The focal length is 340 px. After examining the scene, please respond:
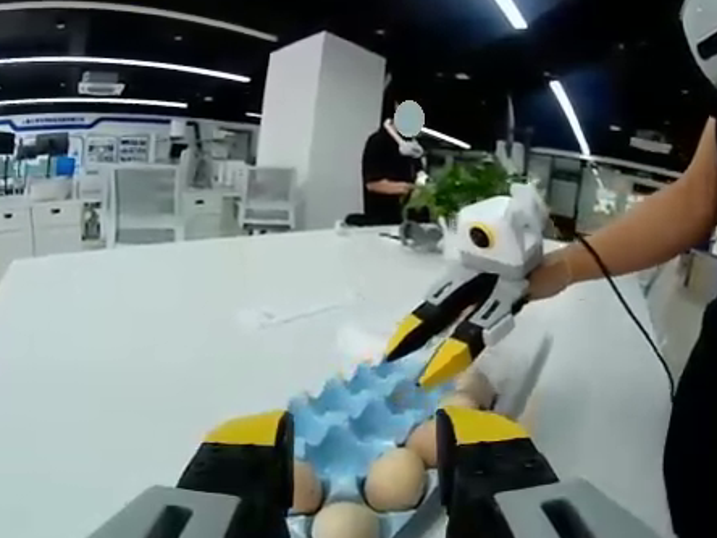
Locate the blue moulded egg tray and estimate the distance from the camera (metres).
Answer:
(356, 417), 0.273 metres

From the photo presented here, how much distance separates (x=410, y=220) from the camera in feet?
3.858

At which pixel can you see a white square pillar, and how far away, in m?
(320, 126), 3.226 m

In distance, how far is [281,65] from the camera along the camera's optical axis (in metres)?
3.454

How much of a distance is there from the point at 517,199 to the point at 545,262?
0.283 feet

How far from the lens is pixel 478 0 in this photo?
90.17 inches

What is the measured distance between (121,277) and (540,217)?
0.739 m

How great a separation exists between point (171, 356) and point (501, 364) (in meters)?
0.423

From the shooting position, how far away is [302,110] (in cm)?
324.9

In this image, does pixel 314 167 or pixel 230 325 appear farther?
pixel 314 167

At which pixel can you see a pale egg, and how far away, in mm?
[477,386], 308 mm

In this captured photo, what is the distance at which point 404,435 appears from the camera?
0.251 m

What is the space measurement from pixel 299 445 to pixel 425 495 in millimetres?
99

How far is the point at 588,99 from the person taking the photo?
3452 millimetres

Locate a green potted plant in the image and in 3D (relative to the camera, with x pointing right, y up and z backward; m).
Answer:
(457, 186), at (0.290, 0.238, -0.948)

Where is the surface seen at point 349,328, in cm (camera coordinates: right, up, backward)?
(-1.2, -8.0, -45.5)

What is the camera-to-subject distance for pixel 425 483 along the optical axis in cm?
20.2

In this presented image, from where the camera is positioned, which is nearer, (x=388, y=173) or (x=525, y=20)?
(x=388, y=173)

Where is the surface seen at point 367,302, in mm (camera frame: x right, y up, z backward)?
(16, -63, -634)

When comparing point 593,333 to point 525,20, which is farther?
point 525,20

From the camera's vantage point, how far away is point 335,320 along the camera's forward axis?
54.0 centimetres
